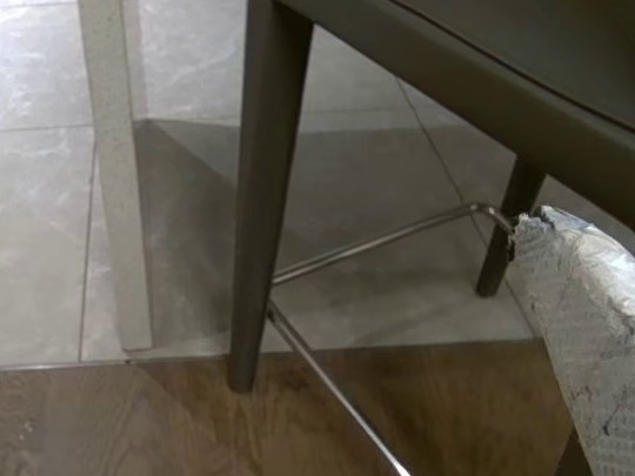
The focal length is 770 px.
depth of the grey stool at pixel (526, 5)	48.3 centimetres
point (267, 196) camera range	72.4 centimetres
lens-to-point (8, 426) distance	84.2 centimetres
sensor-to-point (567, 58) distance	43.7 centimetres
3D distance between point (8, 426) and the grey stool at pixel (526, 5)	69.6 centimetres
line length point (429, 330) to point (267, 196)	39.9 centimetres
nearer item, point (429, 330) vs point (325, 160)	Point (429, 330)
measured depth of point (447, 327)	104.4 centimetres
